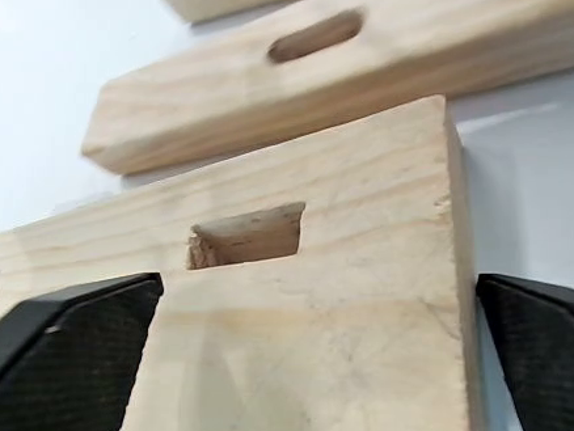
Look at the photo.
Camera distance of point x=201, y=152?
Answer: Its depth is about 0.157 m.
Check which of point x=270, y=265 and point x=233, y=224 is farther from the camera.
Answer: The farther one is point x=233, y=224.
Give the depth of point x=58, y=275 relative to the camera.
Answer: I'd say 0.136 m.
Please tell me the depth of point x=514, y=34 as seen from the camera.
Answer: Estimated at 0.095 m.
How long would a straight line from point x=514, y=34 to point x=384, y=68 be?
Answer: Close to 0.031 m.
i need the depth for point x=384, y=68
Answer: Maybe 0.110 m.
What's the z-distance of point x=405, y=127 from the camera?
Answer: It's about 0.090 m away.
